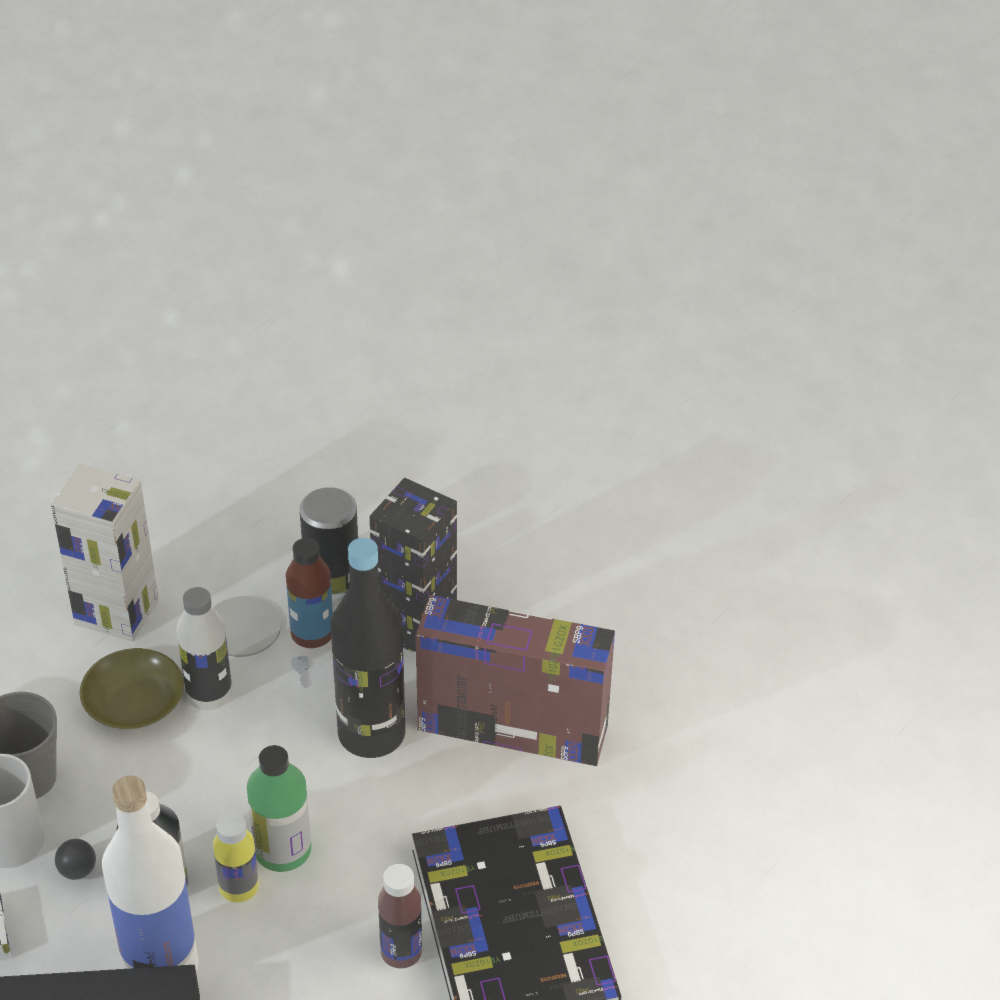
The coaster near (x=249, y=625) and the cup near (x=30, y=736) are 1 foot apart.
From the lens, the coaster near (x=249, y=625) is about 8 feet away.
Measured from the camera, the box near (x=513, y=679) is 8 feet away.
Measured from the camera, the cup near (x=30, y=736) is 8 feet away.
